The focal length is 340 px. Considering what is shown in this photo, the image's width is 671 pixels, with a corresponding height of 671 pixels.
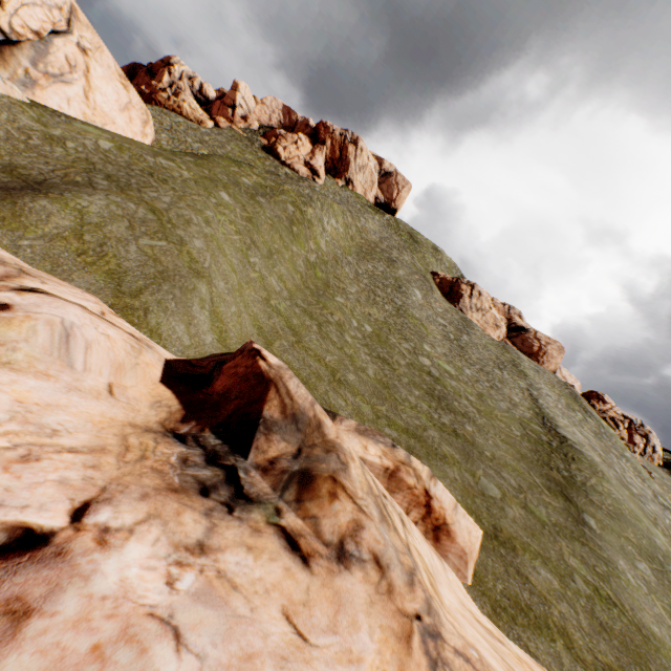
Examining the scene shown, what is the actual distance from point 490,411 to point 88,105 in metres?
35.6

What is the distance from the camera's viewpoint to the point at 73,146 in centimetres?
1708

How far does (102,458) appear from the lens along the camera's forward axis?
5930 mm

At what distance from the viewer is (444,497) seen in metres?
11.2

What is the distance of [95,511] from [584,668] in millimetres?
14142

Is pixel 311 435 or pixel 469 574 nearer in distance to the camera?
pixel 311 435

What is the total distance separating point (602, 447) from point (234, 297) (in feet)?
124

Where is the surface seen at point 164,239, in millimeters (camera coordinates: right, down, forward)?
(-7297, -4084, 14281)

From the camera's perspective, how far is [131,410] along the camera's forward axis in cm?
798

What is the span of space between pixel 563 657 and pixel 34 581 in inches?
544

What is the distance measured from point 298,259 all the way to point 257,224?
462 centimetres

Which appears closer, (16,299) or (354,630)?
(354,630)

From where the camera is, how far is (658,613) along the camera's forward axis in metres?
14.3

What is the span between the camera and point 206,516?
18.8 ft

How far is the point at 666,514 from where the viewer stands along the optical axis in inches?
1130

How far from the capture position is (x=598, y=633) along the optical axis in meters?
11.4

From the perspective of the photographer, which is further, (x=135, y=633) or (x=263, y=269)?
(x=263, y=269)

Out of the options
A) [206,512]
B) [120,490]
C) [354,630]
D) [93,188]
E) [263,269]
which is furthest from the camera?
[263,269]

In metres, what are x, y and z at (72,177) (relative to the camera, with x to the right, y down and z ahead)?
(-11.33, -6.81, 14.48)

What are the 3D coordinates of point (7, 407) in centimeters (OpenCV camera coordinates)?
(-550, 121, 563)

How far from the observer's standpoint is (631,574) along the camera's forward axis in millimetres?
15844

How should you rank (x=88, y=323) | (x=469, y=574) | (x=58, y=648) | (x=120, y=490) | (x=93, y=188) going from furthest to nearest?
(x=93, y=188) > (x=469, y=574) > (x=88, y=323) > (x=120, y=490) > (x=58, y=648)

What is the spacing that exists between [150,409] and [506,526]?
49.3ft
